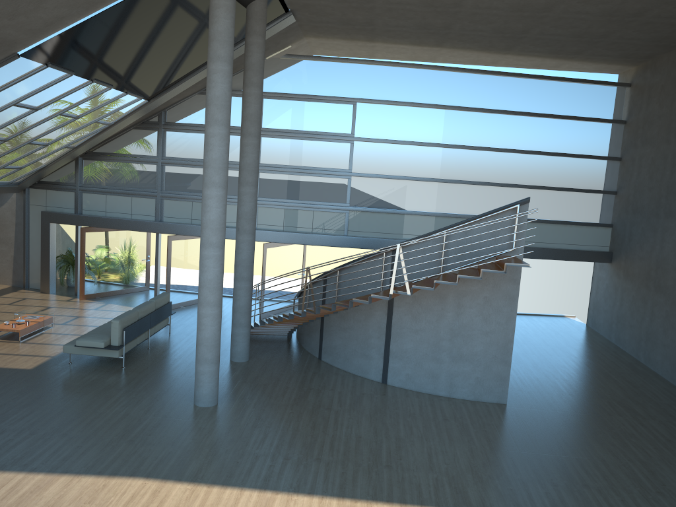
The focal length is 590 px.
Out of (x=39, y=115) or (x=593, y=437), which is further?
(x=39, y=115)

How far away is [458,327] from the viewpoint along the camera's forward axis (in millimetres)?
10261

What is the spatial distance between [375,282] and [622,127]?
30.2 feet

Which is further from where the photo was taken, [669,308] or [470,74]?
[470,74]

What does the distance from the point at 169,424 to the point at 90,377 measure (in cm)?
250

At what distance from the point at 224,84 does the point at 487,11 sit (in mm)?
5707

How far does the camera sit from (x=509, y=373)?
10234 millimetres

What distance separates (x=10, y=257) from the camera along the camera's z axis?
16823mm

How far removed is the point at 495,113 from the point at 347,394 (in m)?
8.73

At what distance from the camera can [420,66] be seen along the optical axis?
48.3 ft

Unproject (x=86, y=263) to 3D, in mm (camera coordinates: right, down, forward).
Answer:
(-6764, 276, 15764)

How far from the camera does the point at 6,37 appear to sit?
8.20 meters

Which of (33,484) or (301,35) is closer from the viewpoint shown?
(33,484)

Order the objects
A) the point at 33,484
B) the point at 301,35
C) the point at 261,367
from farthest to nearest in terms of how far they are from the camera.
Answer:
1. the point at 301,35
2. the point at 261,367
3. the point at 33,484

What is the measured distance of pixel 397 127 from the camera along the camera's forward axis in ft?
49.0

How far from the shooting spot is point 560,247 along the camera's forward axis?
15.8 m

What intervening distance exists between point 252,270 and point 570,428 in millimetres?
6298

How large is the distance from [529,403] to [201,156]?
9.91 m

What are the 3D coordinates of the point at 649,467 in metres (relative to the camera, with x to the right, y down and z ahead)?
(4.40, 3.02, 8.25)

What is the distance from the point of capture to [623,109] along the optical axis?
1570 centimetres

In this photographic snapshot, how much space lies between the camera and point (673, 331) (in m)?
12.3

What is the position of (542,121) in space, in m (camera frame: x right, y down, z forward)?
(5.36, -3.45, 15.32)

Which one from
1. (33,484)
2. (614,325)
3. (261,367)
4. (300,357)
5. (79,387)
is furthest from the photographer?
(614,325)
